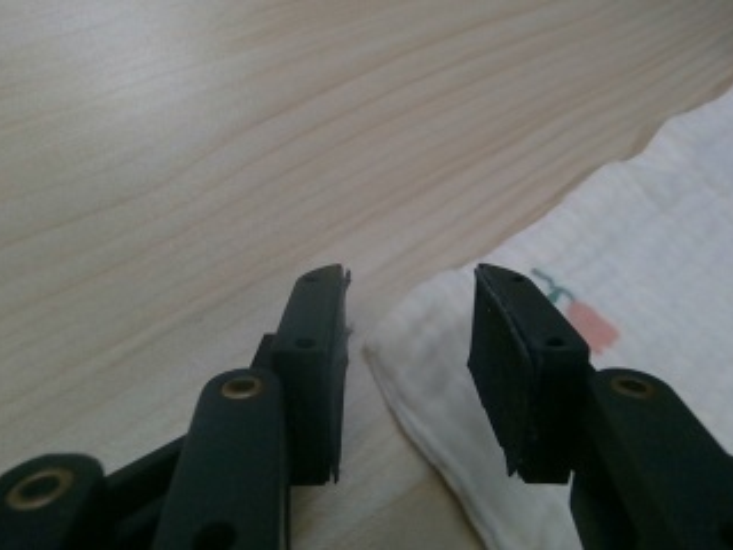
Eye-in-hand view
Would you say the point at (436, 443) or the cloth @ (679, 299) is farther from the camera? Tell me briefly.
The cloth @ (679, 299) is the farther one.
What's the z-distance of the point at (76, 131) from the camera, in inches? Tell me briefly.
About 5.5 inches.
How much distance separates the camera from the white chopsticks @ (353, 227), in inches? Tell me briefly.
I can't spot any white chopsticks.
